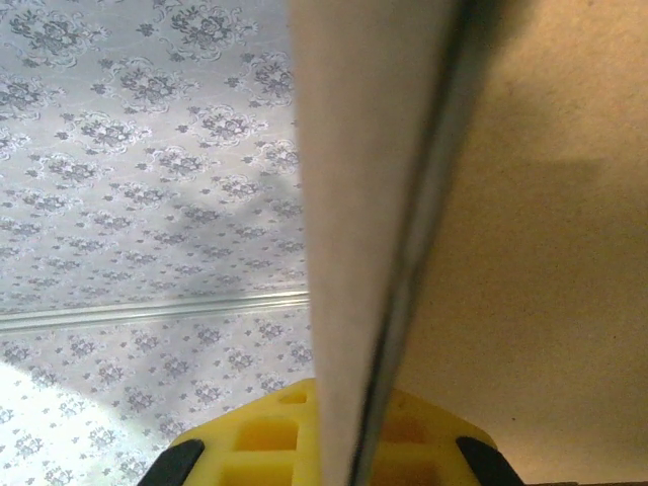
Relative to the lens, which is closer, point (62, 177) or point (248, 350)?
point (62, 177)

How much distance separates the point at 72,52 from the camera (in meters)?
0.349

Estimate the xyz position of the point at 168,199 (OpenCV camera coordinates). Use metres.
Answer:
(-0.218, -0.061, 0.548)

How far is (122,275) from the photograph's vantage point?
28.60 inches

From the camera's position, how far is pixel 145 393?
30.46 inches

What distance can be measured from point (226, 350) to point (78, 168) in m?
0.474

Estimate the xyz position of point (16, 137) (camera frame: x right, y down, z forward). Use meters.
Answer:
(-0.335, -0.116, 0.425)

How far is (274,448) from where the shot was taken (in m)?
0.072

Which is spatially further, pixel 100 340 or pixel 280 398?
pixel 100 340

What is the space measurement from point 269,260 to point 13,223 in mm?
390

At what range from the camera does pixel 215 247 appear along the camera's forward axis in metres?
0.676

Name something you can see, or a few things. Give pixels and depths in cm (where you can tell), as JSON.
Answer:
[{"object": "patterned wall", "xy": [152, 152], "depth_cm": 46.6}, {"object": "paper box", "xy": [537, 253]}]

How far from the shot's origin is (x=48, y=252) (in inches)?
24.82

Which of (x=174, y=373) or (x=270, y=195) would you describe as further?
(x=174, y=373)

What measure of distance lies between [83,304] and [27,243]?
25.6 centimetres

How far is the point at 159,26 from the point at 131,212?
0.979 ft

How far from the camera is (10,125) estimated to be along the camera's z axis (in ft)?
1.344

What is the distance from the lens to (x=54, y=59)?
35.4cm
